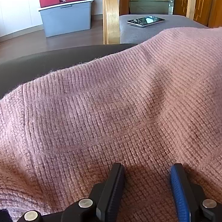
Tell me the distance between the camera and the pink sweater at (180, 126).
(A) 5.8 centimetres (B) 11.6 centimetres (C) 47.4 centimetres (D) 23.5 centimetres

B

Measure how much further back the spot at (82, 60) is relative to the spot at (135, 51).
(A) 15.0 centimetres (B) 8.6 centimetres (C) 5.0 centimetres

B

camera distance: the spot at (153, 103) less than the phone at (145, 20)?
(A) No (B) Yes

B

